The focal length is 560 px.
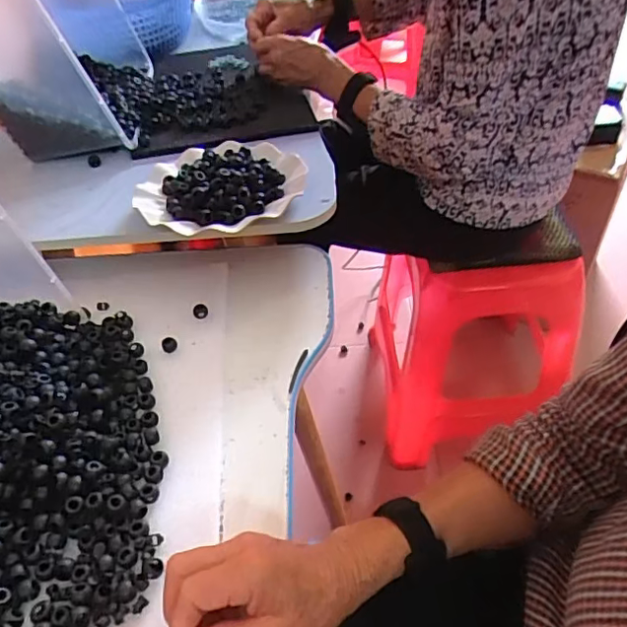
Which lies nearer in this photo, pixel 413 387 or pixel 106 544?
pixel 106 544

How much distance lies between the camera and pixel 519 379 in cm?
146.0

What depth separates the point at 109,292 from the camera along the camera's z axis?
2.071 ft

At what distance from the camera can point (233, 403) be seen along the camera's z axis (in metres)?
0.533

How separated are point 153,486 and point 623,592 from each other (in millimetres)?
343

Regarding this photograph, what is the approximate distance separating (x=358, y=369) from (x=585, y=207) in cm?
60.7

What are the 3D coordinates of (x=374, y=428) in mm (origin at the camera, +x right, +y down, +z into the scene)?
(136, 257, 1254)

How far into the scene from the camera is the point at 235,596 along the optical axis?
0.347 metres

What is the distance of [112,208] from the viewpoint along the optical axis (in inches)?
25.41

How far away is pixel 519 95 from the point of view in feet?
2.105

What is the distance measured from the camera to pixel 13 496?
17.36 inches

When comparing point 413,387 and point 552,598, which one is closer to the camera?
point 552,598

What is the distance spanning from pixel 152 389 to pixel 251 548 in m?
0.212

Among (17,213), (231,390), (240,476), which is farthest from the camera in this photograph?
(17,213)

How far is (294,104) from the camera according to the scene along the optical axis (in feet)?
2.594

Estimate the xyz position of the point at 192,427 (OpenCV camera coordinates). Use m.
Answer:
(-0.110, 0.103, 0.510)

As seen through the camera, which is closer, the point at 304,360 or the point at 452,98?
the point at 304,360

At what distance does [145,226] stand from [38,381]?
0.189m

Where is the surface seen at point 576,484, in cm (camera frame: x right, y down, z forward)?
(19.4, 12.6, 41.5)

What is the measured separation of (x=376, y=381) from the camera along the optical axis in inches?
52.82

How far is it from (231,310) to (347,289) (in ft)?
2.929

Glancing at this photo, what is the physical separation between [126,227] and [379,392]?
2.794ft

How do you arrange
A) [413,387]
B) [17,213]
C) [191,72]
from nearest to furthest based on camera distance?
[17,213] → [191,72] → [413,387]
